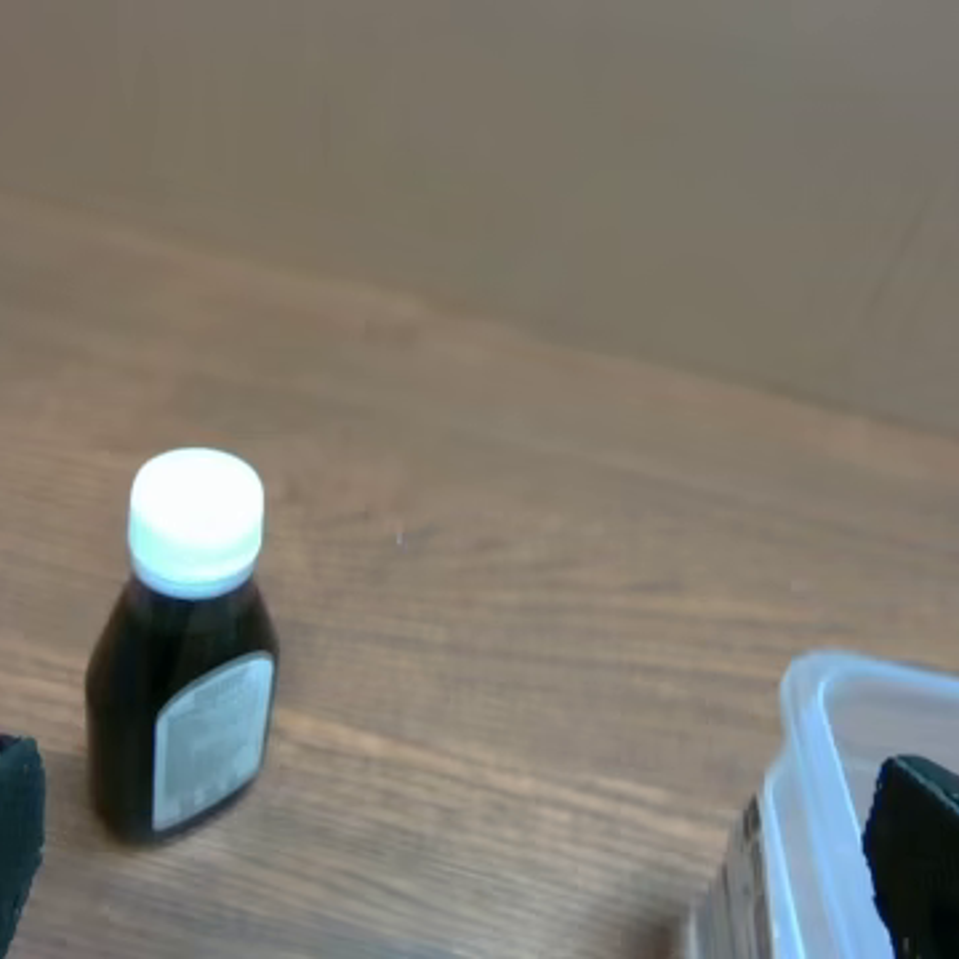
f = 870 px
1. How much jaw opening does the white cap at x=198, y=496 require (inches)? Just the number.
1.1
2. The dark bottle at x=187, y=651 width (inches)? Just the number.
1.7
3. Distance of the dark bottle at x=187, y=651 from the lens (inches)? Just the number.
8.0
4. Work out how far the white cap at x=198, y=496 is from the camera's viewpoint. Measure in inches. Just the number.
7.7
